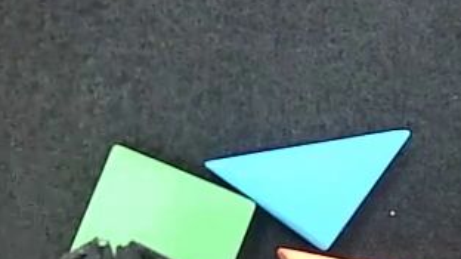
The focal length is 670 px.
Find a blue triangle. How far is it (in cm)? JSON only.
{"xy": [312, 185], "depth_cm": 15.6}
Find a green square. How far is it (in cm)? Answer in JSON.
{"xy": [148, 203], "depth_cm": 15.1}
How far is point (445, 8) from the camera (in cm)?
17.8
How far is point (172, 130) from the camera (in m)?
0.168
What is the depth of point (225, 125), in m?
0.170
